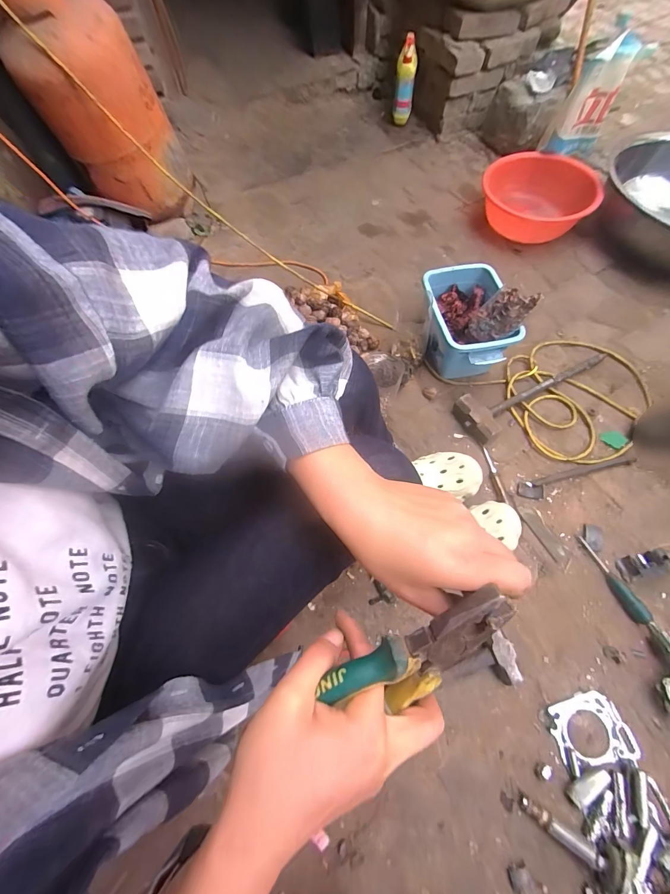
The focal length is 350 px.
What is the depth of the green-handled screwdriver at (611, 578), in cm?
69.6
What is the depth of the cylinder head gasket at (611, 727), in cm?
60.5
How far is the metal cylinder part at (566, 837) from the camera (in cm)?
52.8
